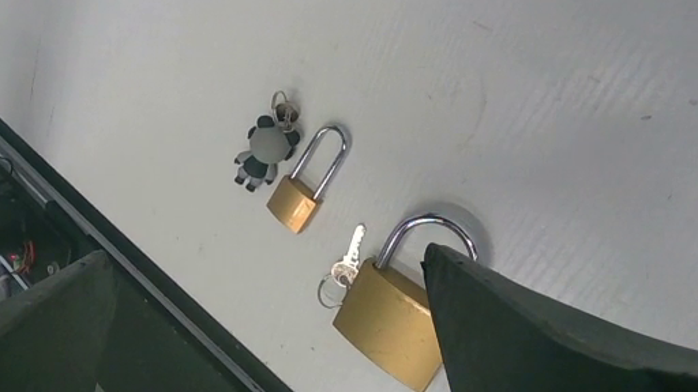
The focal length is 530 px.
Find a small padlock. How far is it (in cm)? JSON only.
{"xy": [295, 202], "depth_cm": 33.7}
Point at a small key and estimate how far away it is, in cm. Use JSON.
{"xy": [344, 270], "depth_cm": 33.2}
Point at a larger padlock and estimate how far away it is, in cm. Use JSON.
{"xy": [383, 317], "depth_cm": 30.4}
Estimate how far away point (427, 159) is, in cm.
29.0
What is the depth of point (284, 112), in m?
0.34
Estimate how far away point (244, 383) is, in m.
0.41
